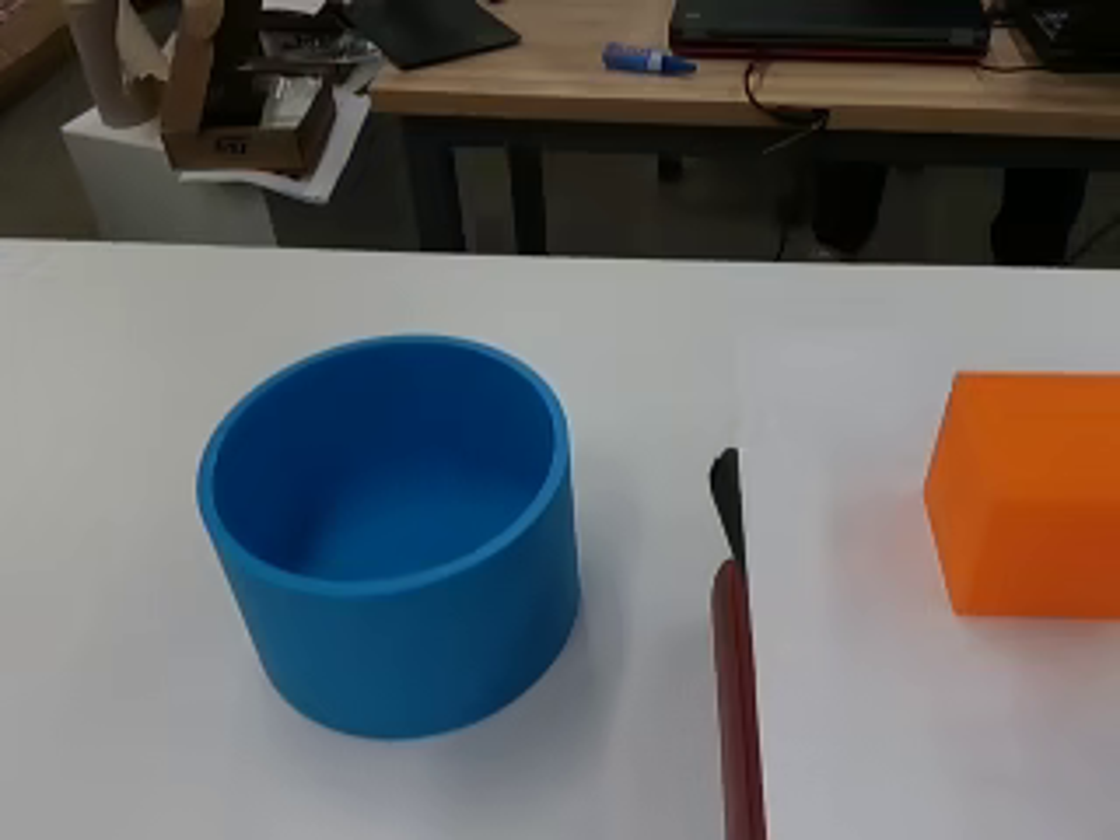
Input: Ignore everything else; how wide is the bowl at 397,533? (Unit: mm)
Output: From the image, the width of the bowl at 397,533 is estimated at 152 mm.
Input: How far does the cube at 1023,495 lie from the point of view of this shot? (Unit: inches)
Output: The camera sees the cube at 1023,495 at a depth of 11.0 in.
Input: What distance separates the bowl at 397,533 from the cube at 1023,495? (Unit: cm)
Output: As the crow flies, the bowl at 397,533 to the cube at 1023,495 is 36.1 cm.
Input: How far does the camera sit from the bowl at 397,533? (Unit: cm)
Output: The distance from the camera to the bowl at 397,533 is 57.1 cm.
